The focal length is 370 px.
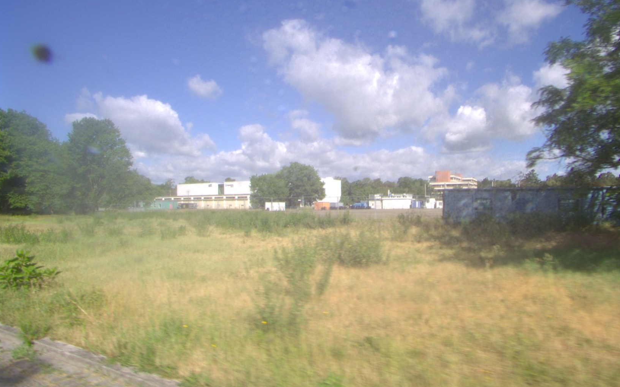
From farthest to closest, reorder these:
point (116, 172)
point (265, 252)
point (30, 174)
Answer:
point (30, 174), point (116, 172), point (265, 252)

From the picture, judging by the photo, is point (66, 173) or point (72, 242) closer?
point (72, 242)

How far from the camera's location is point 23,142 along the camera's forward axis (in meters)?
52.4

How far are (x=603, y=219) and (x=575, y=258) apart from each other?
5084 mm

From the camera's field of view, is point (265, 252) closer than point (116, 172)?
Yes

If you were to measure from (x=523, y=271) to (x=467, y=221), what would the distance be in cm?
928

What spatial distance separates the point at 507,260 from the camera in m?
7.91

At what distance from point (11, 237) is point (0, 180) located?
45364 millimetres

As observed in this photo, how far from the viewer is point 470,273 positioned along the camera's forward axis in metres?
7.08

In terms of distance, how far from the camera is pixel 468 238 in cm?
1215

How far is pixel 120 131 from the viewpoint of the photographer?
4737cm

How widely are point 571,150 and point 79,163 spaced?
47874 mm

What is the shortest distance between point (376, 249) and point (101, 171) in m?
43.4

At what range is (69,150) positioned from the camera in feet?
141

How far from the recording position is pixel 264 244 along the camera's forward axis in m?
13.8

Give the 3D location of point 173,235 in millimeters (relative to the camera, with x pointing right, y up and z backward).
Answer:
(-5916, -1761, -16471)

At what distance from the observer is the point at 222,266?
887cm

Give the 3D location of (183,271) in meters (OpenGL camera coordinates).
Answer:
(-2.58, -1.55, -7.75)

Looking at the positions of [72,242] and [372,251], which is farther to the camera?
[72,242]

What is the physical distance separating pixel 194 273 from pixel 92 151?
43627 millimetres

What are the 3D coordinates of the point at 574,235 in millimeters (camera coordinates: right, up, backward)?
(7516, -1154, -10264)

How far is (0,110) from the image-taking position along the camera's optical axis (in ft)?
222

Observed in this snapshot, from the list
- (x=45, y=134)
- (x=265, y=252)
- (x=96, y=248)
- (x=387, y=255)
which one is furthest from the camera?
(x=45, y=134)
